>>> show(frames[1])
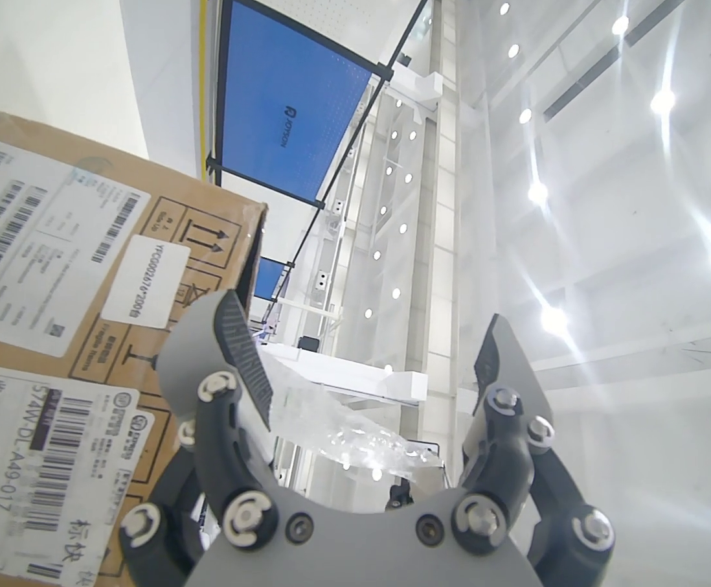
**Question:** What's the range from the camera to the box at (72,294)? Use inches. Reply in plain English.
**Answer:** It's 5.3 in away.

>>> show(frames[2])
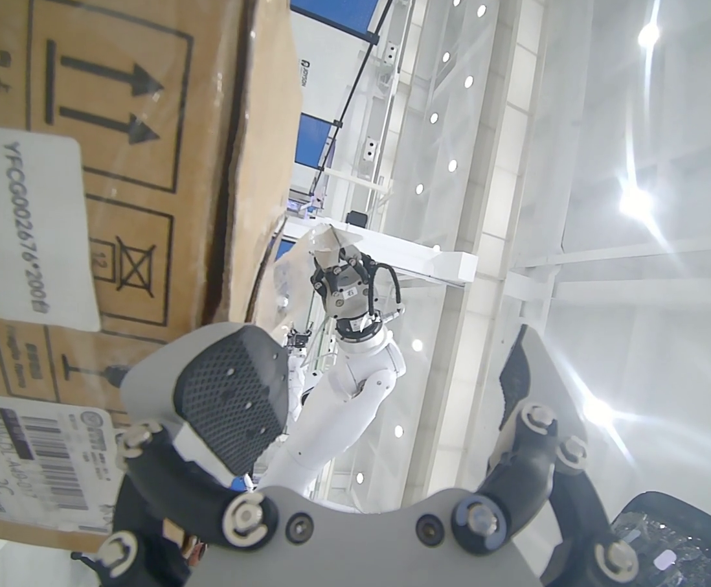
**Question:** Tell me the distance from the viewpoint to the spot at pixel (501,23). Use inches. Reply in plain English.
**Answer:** 201.6 in from the camera.

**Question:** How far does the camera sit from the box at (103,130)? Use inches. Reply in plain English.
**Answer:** 2.9 in, roughly.

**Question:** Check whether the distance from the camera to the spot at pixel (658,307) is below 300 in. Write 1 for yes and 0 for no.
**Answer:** 1

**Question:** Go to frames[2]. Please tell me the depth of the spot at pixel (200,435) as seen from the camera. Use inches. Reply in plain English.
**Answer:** Depth: 3.4 in.

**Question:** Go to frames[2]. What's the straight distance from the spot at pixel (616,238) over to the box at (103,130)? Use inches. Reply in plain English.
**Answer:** approx 196.1 in

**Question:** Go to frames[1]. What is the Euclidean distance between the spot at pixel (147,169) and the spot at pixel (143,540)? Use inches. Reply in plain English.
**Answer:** Looks like 7.3 in.

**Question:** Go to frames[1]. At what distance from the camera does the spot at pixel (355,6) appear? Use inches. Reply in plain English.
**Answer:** It's 69.8 in away.

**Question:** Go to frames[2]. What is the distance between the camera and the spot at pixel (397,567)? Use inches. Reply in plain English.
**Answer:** Roughly 1.9 in.

